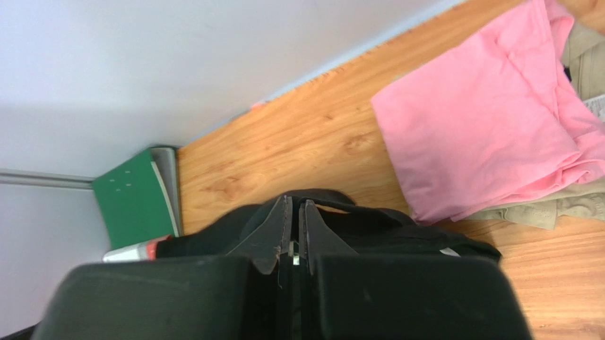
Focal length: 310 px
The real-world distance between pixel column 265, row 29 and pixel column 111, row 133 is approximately 0.440 m.
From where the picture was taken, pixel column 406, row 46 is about 0.488 m away.
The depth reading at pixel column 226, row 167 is 0.687 m.
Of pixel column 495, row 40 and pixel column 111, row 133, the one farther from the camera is pixel column 111, row 133.
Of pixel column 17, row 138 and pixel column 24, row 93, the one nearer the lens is pixel column 24, row 93.
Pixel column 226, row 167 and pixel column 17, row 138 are 0.421 m apart.
